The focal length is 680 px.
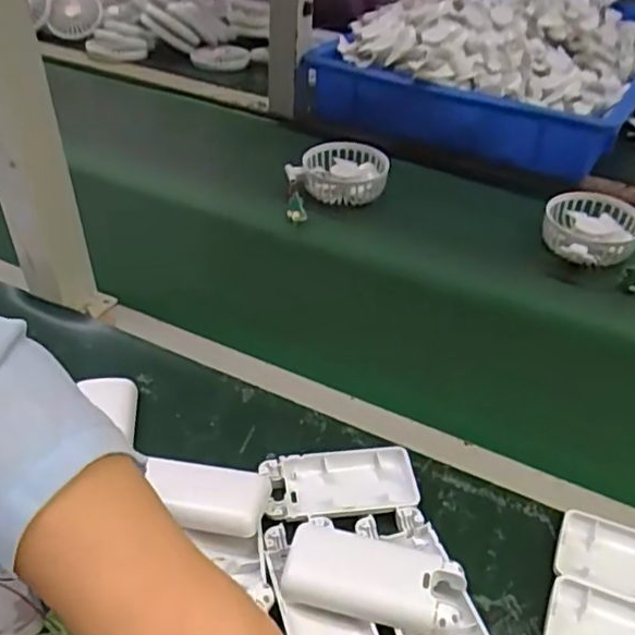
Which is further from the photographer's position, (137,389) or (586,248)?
(586,248)

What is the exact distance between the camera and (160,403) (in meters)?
0.482

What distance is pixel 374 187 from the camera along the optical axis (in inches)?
27.63

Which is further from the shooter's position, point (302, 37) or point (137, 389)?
point (302, 37)

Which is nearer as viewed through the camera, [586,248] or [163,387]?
[163,387]

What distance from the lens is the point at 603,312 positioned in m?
0.602

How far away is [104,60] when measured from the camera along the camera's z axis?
0.962 metres

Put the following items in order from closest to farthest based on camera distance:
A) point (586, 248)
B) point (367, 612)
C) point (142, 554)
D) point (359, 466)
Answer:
1. point (142, 554)
2. point (367, 612)
3. point (359, 466)
4. point (586, 248)

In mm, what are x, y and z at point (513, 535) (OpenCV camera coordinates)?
(118, 131, 400)

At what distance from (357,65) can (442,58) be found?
0.324ft

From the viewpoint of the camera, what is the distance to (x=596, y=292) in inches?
24.52

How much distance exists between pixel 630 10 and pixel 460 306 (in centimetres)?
74.4

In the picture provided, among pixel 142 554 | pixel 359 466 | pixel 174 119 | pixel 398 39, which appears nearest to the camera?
pixel 142 554

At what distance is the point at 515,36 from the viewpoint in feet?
3.044

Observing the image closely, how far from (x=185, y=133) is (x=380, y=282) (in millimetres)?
463

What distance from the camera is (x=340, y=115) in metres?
0.825

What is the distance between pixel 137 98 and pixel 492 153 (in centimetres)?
48.8

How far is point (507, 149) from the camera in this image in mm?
770

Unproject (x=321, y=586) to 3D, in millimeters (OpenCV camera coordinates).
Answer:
(2, 142, 347)

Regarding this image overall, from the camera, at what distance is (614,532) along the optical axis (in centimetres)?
39.1

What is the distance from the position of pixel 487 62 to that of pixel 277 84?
0.255m

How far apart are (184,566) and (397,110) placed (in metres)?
0.647

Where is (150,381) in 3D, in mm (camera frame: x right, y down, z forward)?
(-122, 47, 489)
